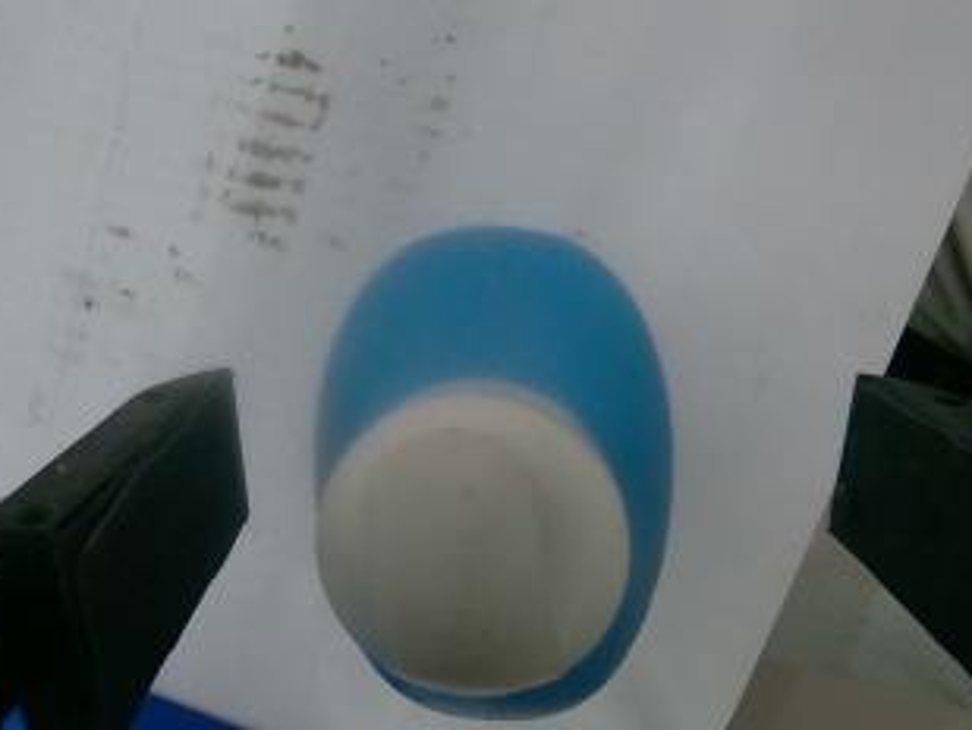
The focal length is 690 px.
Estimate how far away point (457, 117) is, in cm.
24.9
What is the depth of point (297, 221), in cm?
25.8
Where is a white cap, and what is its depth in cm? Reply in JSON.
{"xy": [470, 533], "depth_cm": 6.6}
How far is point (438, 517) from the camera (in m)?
0.066
